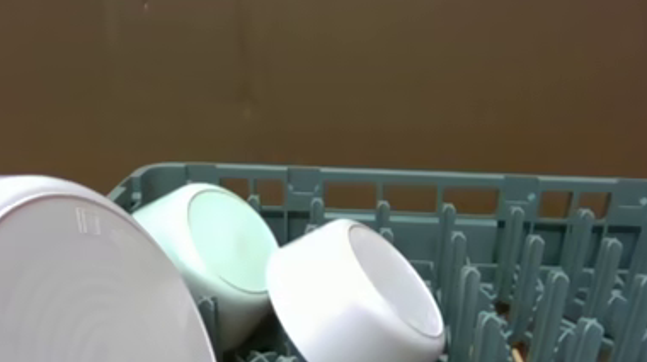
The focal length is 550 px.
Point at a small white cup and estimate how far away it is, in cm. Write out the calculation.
Pixel: (210, 231)
Edges: (179, 189), (263, 315)
Size in pixels = √((263 - 179)² + (315 - 189)²) = 151 px
True size ≈ 9.9 cm
Distance from the camera = focal length × true size / size in pixels = 550 × 9.9 / 151 = 36.1 cm
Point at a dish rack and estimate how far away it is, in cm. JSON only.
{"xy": [630, 333], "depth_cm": 38.5}
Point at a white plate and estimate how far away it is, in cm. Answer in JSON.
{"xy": [17, 306], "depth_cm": 17.6}
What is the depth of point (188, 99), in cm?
60.7
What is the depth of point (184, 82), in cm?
60.1
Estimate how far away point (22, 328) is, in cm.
17.5
